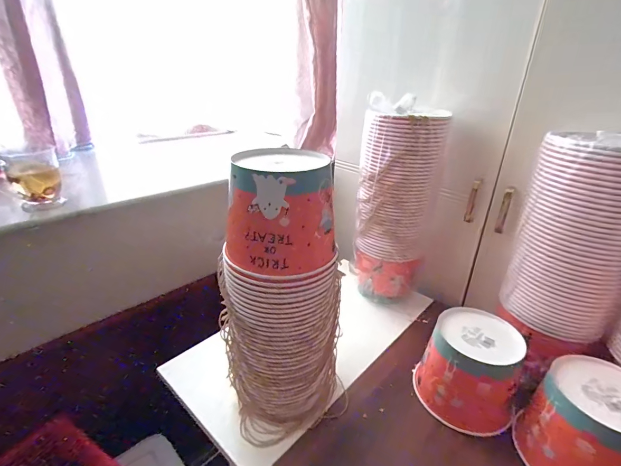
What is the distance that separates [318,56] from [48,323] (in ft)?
3.609

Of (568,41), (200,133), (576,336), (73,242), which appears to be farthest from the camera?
(200,133)

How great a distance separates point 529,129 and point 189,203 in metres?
0.860

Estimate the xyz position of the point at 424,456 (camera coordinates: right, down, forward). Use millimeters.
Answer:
(169, 330, 493)

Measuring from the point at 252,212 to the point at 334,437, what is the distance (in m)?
0.379

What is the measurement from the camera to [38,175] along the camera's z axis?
0.752m

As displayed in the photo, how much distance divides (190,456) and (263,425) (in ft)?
1.872

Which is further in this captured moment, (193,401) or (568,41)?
(568,41)

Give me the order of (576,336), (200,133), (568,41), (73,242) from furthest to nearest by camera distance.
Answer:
(200,133) → (568,41) → (73,242) → (576,336)

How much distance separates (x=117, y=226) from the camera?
0.684m

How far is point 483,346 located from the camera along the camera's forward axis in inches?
20.84

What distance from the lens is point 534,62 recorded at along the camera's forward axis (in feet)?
2.494

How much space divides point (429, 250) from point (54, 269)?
2.665ft

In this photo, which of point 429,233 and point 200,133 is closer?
point 429,233

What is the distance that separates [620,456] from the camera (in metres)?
0.411

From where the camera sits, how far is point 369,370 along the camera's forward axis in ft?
2.082

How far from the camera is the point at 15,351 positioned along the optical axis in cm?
62.7

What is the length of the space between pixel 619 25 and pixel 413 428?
0.869m

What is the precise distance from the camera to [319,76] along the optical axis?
1182mm

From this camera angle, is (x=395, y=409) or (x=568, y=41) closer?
(x=395, y=409)

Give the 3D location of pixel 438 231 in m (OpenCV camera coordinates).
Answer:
(0.327, -0.005, 0.852)

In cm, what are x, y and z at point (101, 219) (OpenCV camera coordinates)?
(-40.3, -2.6, 64.2)

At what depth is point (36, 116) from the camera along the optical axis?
122.4cm
